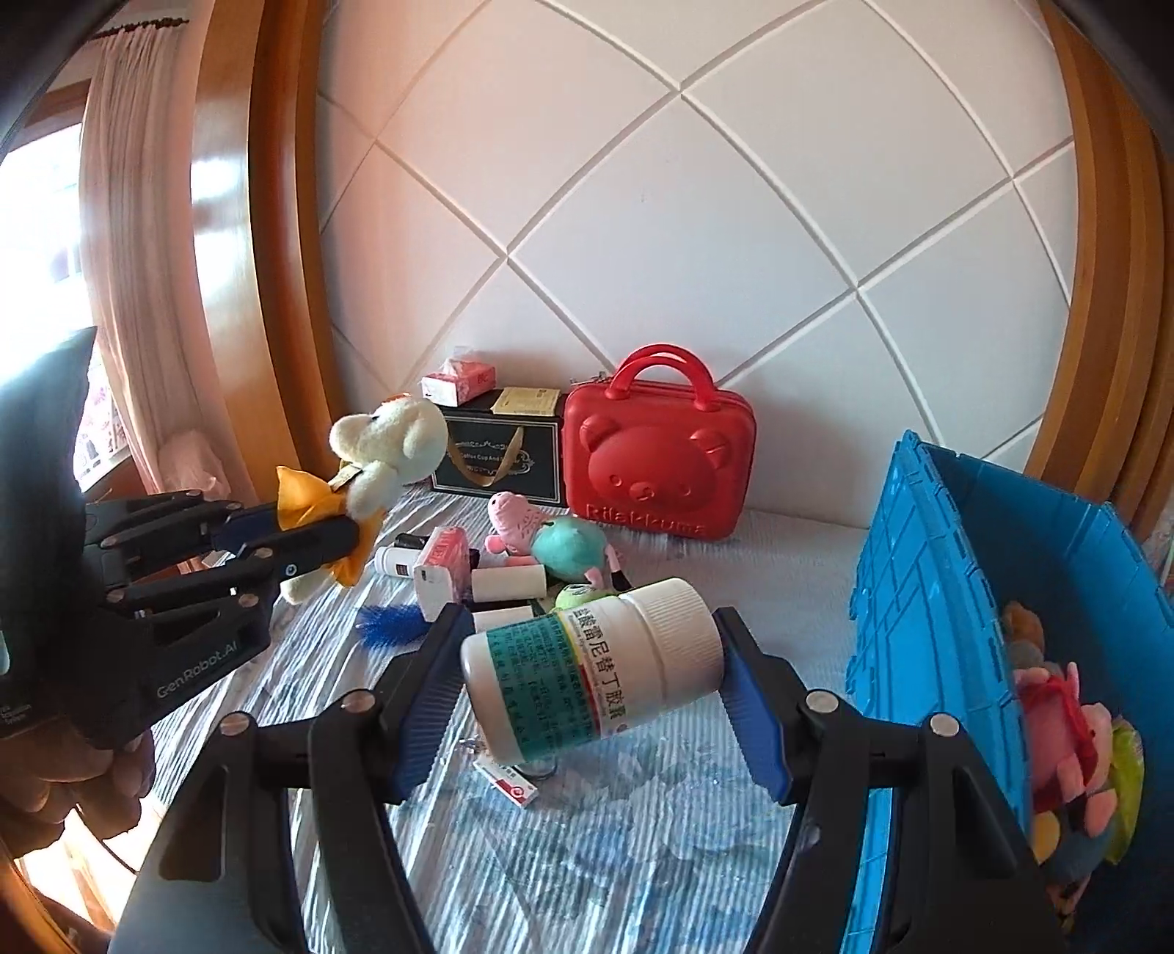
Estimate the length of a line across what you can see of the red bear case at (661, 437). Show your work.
Physical size ≈ 29.0 cm
Endpoints: (564, 421), (752, 453)
Apparent size = sqrt((752 - 564)^2 + (453 - 421)^2) = 191 px
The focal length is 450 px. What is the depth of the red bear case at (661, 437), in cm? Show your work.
Distance = focal length * physical size / apparent size = 450 * 29.0 / 191 = 68.3 cm
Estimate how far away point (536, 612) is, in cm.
61.0
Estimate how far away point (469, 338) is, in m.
0.832
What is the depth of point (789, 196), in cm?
53.3
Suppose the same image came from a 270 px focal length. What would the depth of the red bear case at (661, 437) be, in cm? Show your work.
Distance = focal length * physical size / apparent size = 270 * 29.0 / 191 = 41.0 cm
